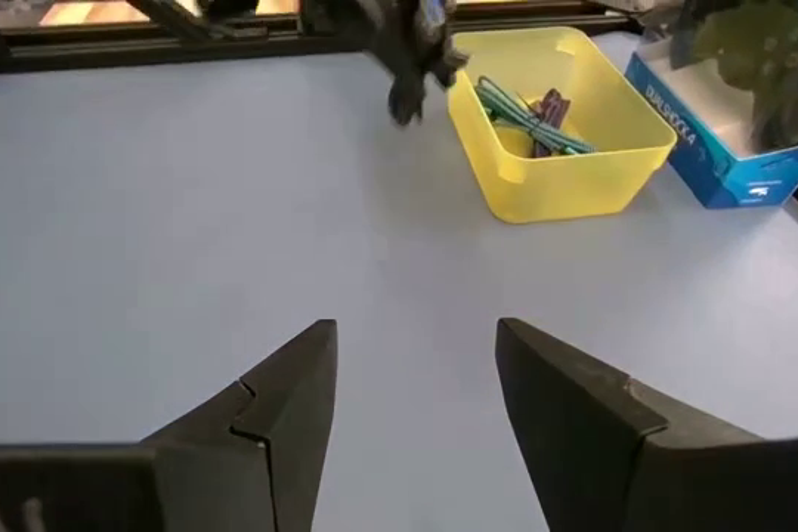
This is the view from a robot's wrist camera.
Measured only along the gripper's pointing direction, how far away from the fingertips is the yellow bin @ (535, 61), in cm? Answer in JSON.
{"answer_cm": 37.8}
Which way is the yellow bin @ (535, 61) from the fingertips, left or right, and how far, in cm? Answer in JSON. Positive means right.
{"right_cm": 12.9}
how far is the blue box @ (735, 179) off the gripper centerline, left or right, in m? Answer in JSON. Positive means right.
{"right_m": 0.246}
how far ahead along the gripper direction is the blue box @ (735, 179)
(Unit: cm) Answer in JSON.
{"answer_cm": 24.9}
